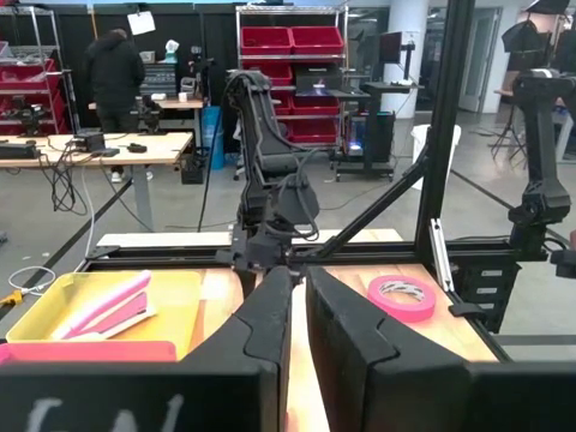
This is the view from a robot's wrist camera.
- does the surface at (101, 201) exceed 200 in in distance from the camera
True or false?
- false
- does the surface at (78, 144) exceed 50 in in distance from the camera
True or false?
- true
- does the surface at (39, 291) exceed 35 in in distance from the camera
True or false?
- true
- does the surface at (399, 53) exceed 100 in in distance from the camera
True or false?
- true
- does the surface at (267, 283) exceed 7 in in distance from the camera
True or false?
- false
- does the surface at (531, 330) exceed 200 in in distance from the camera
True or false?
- false
